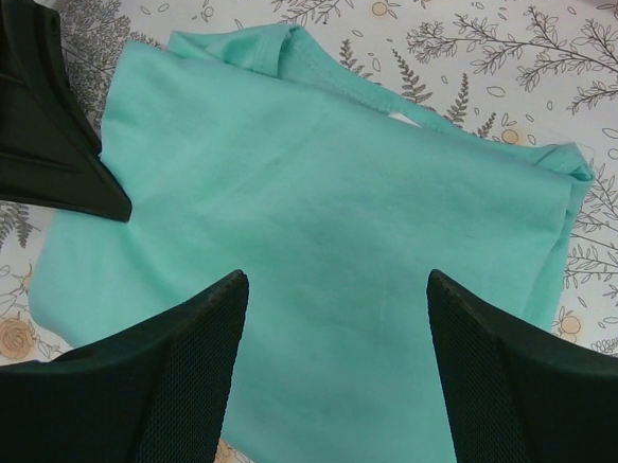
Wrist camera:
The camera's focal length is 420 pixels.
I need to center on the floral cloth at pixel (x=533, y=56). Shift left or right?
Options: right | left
right
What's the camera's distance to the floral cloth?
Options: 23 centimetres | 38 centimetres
23 centimetres
